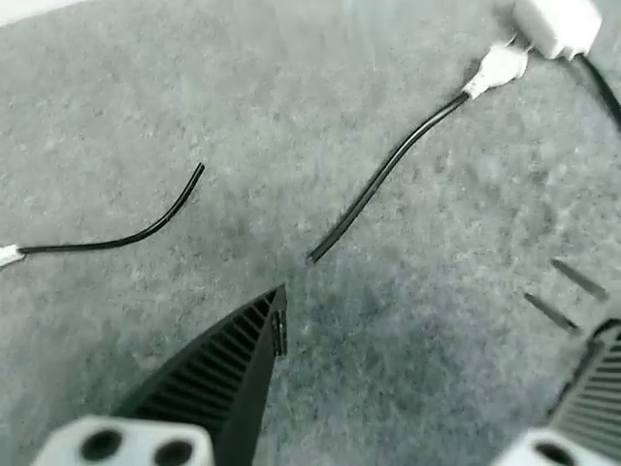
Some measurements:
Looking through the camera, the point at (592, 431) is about 76 millimeters away.
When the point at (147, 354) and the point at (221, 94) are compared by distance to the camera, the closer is the point at (147, 354).
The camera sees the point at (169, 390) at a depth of 87 millimeters.
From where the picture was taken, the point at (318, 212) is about 240 millimeters away.
